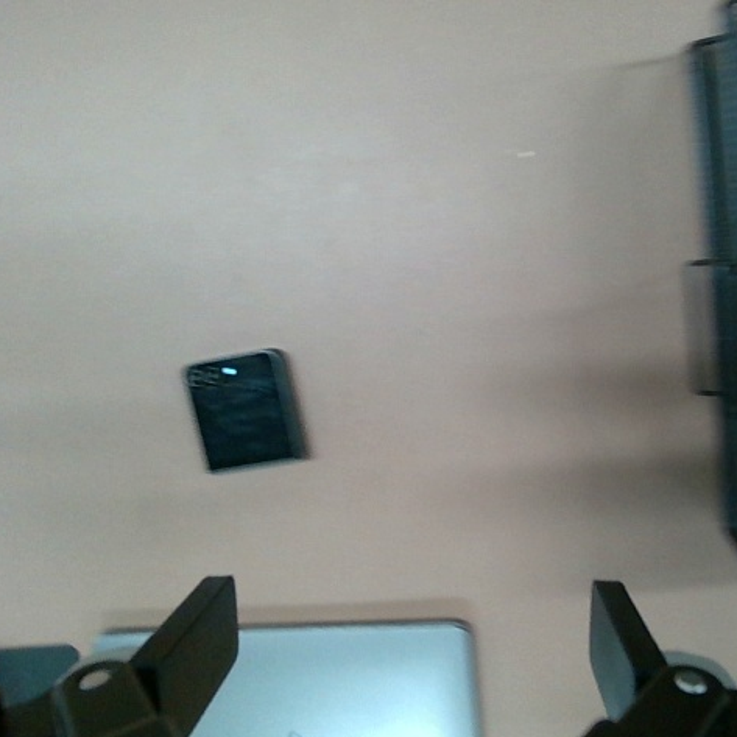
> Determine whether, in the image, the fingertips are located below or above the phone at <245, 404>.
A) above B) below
B
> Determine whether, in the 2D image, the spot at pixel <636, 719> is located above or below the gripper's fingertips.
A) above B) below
B
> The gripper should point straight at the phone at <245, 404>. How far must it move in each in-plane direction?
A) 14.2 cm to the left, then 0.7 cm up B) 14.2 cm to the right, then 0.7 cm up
A
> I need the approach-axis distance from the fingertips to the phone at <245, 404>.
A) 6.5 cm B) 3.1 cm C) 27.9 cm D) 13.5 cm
C
